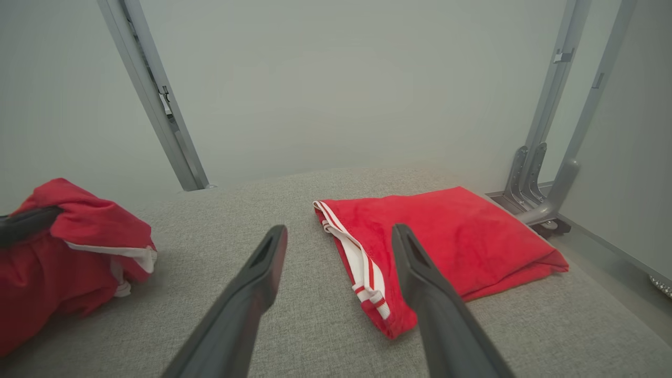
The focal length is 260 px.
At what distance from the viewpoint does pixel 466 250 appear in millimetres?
227

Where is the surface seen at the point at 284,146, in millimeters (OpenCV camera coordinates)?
(-139, -172, 696)

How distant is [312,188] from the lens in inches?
15.65

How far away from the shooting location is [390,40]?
598 mm

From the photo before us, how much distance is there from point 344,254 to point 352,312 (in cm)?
6.4

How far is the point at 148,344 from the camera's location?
20.0 centimetres

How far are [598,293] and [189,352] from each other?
11.89 inches

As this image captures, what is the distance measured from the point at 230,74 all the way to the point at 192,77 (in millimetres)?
84

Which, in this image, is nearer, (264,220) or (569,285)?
(569,285)

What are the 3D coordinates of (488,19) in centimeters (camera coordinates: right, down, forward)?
(36.4, -45.5, 59.7)

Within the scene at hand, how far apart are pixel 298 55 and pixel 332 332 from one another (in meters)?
0.60

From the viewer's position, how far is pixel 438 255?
222 millimetres

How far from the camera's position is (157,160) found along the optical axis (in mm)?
657

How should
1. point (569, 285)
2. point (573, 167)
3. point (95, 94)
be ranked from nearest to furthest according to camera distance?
point (569, 285) → point (95, 94) → point (573, 167)

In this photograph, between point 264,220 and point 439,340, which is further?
point 264,220

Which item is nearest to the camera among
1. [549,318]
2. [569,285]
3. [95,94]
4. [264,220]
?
[549,318]

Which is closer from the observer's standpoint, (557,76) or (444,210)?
(444,210)

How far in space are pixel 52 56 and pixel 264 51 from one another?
441 millimetres

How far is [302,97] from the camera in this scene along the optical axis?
2.094 ft

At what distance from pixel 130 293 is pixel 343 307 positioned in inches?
7.95

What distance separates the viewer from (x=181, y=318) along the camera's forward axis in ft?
0.71

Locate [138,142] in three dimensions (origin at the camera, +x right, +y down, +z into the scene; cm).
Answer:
(-48.6, -16.7, 62.5)

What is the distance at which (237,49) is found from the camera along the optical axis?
56.4 centimetres
